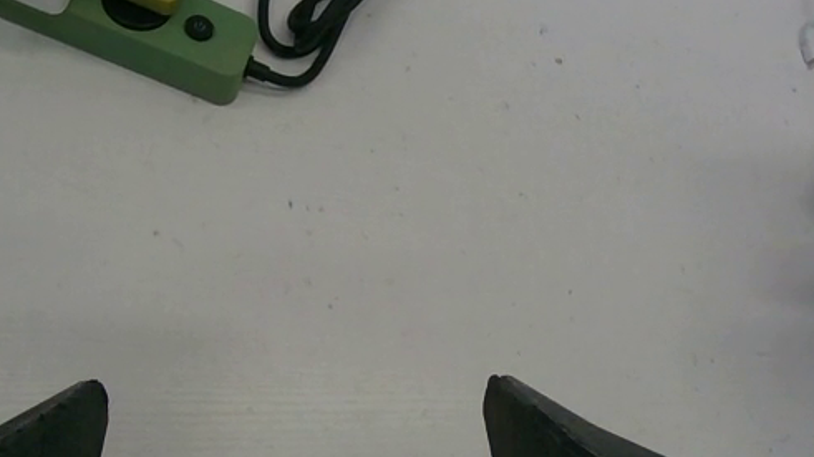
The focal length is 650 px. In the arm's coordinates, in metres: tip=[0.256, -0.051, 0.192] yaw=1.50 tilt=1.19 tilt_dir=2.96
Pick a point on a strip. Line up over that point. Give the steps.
Strip: at (173, 35)
Going straight down, the gripper lands at: (203, 448)
Error right in the picture ≈ -0.034 m
Error up in the picture ≈ 0.216 m
Picture right, in the arm's axes = (cos(yaw), sin(yaw)) = (cos(1.50), sin(1.50)) = (0.071, 0.997)
Picture up, in the arm's axes = (-sin(yaw), cos(yaw)) = (-0.997, 0.071)
Move = error right × picture right + error up × picture up = -0.034 × (0.071, 0.997) + 0.216 × (-0.997, 0.071) = (-0.218, -0.019) m
New position = tip + move = (0.256, -0.051) + (-0.218, -0.019) = (0.038, -0.070) m
Length of the move = √((-0.218)² + (-0.019)²) = 0.219 m
Lined up before moving (within 0.02 m)? 0.219 ≥ 0.02, so no
